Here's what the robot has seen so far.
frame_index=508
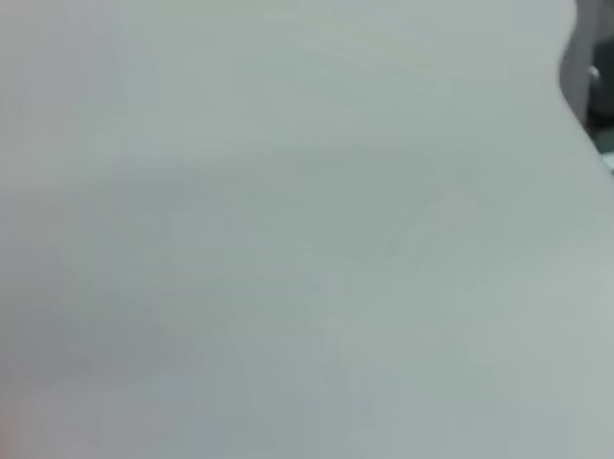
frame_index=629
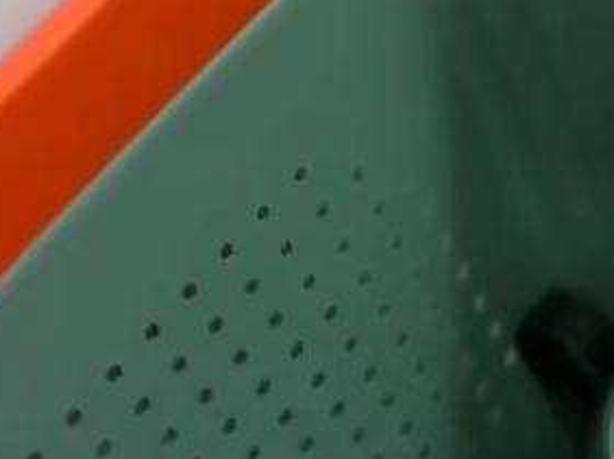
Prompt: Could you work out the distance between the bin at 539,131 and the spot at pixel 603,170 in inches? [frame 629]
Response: 0.7 inches.

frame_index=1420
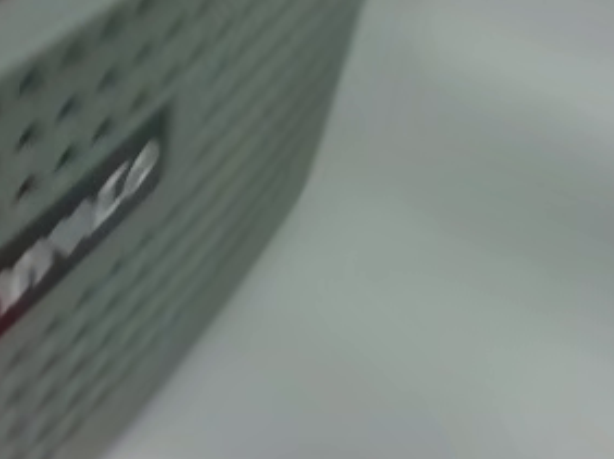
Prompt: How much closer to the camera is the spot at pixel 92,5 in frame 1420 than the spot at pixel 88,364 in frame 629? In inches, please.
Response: 1.7 inches.

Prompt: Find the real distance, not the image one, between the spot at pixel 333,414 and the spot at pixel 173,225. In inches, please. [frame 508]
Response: 3.4 inches.

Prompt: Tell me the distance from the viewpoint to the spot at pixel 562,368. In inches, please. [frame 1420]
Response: 14.8 inches.

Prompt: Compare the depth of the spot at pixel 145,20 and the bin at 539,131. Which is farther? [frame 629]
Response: The bin at 539,131.

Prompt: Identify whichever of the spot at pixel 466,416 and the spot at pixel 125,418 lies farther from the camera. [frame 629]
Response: The spot at pixel 466,416.

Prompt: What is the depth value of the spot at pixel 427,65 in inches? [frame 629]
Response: 9.9 inches.

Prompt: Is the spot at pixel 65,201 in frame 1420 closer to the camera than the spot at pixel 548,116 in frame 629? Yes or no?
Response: Yes.

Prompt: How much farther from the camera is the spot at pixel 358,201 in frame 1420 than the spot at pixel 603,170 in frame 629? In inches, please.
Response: 5.2 inches.

